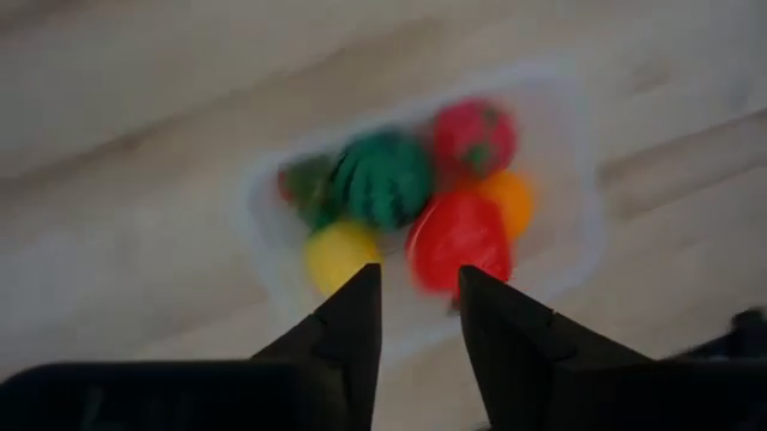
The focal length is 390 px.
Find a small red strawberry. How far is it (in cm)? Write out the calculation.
Location: (475, 129)
Opposite edges: (434, 138), (517, 138)
Apparent size = 517 - 434 = 83 px
Real size ≈ 4.3 cm
Distance from the camera = focal length · real size / apparent size = 390 · 4.3 / 83 = 20.2 cm
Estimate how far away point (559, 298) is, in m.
0.32
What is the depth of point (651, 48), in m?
0.27
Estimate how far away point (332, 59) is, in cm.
24.2
